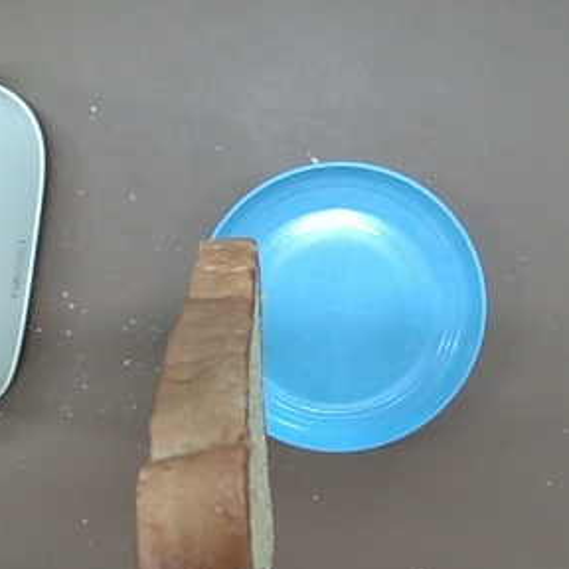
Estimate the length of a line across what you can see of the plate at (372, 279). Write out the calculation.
Actual span ≈ 19.4 cm
Edge pixels: (323, 163), (399, 437)
Span in pixels = sqrt((399 - 323)^2 + (437 - 163)^2) = 284 px
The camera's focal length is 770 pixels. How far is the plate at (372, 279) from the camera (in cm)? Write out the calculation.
Distance from the camera = focal length * actual span / span in pixels = 770 * 19.4 / 284 = 52.6 cm
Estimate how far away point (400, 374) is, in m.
0.539
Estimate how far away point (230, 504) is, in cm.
12.2
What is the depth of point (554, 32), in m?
0.506
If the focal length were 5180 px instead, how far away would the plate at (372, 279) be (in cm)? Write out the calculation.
Distance from the camera = focal length * actual span / span in pixels = 5180 * 19.4 / 284 = 353.8 cm
